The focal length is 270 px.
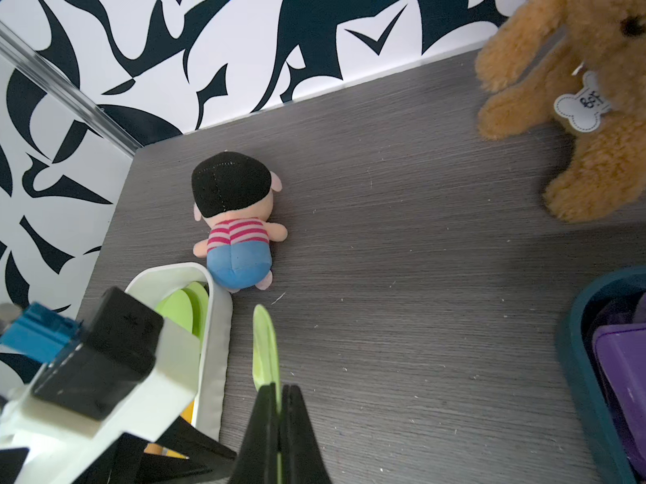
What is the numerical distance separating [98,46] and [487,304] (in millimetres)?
706

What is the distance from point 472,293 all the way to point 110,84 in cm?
71.9

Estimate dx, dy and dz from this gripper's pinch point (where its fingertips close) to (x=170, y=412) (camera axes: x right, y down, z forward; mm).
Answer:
(-44, 9, 1)

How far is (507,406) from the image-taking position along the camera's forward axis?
252mm

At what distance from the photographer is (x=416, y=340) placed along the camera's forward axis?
28.9 cm

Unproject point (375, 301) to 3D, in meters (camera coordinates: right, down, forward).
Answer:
(0.057, 0.063, 0.315)

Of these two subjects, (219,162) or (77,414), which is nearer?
(77,414)

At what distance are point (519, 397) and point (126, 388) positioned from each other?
11.55 inches

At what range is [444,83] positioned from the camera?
0.41 m

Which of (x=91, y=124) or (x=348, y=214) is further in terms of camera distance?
(x=91, y=124)

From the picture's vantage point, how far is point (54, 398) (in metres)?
0.08

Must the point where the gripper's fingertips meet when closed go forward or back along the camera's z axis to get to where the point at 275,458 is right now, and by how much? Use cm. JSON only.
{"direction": "back", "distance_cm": 3.2}

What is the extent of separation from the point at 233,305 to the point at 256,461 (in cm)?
33.1

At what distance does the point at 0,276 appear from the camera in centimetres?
40.5

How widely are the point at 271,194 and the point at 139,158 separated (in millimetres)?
478

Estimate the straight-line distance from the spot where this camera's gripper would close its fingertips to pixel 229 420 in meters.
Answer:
0.28

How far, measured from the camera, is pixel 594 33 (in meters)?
0.22

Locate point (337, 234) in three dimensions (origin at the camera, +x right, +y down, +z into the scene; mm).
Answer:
(17, -9, 362)

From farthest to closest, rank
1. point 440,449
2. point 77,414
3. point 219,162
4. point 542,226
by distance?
point 219,162, point 542,226, point 440,449, point 77,414

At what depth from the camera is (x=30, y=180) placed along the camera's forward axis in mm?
453

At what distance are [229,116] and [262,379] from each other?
0.57 metres

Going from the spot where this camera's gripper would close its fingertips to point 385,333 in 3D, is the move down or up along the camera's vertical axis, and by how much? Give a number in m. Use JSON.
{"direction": "down", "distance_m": 0.040}

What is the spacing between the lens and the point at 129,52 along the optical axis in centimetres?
45.4

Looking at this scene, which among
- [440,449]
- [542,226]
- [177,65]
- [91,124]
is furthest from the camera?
[91,124]

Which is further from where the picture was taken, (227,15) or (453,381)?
(227,15)

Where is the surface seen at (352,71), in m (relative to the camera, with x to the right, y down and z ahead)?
(0.046, -0.266, 0.467)

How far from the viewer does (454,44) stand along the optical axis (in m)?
0.43
